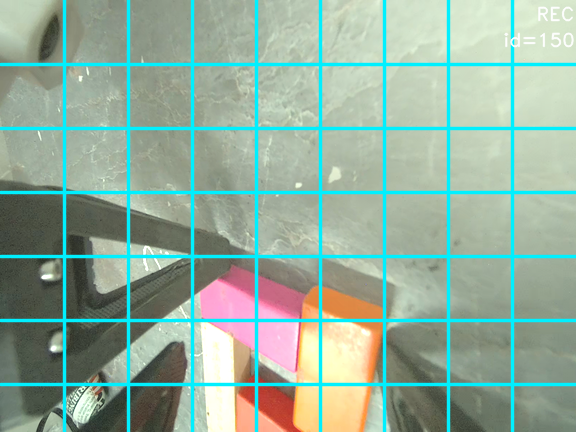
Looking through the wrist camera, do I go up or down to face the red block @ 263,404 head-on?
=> down
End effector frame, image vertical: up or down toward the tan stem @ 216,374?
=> down
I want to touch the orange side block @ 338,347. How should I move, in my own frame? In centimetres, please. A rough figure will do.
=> 2 cm to the right, then 1 cm up, then 0 cm back
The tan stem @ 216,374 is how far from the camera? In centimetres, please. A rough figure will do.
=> 14 cm
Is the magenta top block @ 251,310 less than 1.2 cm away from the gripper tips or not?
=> no
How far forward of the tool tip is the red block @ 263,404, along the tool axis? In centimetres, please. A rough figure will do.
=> 1 cm
